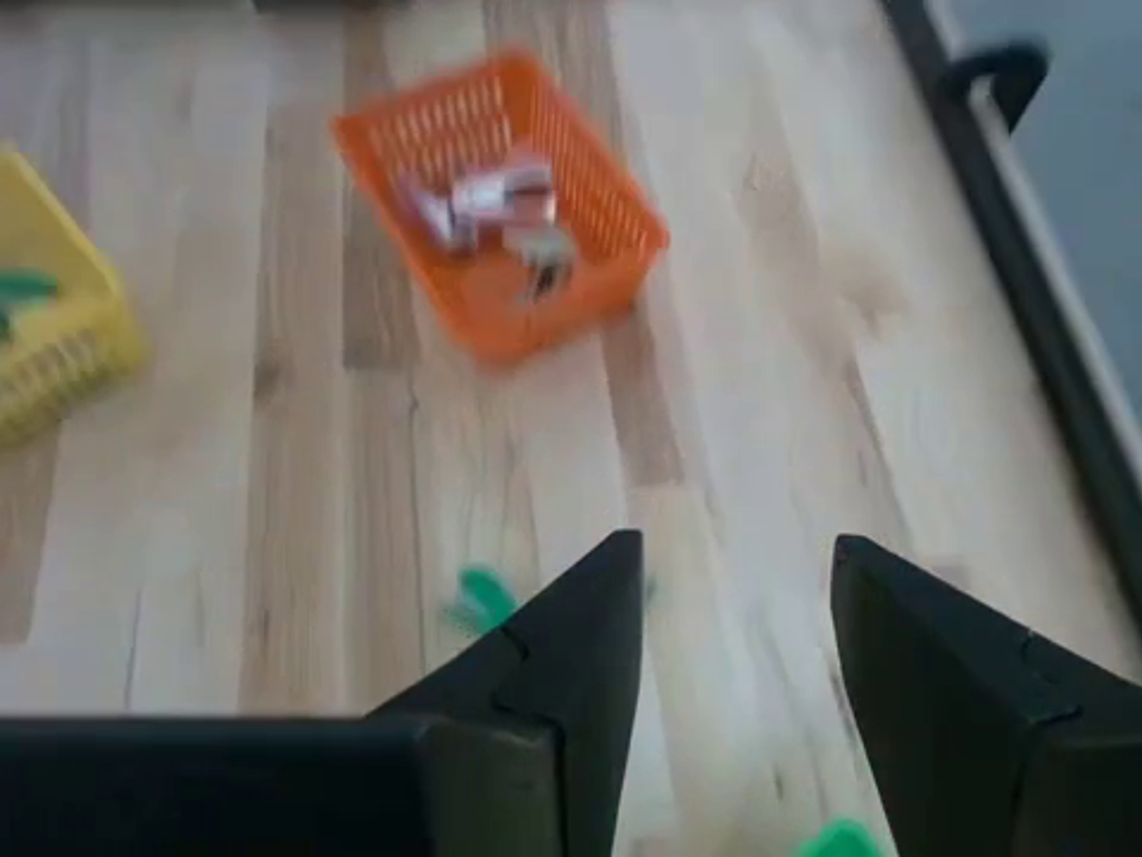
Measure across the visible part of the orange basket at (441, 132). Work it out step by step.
Physical span ≈ 15.4 cm
Edges: (431, 79), (585, 325)
Apparent span = √((585 − 431)² + (325 − 79)²) = 290 px
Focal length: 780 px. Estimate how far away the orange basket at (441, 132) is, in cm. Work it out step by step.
Depth = focal length × physical span ÷ apparent span = 780 × 15.4 ÷ 290 = 41.4 cm
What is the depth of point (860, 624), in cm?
9.1
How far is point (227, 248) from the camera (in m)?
0.416
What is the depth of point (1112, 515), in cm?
37.2
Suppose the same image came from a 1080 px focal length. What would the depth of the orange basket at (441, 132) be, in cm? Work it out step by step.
Depth = focal length × physical span ÷ apparent span = 1080 × 15.4 ÷ 290 = 57.4 cm
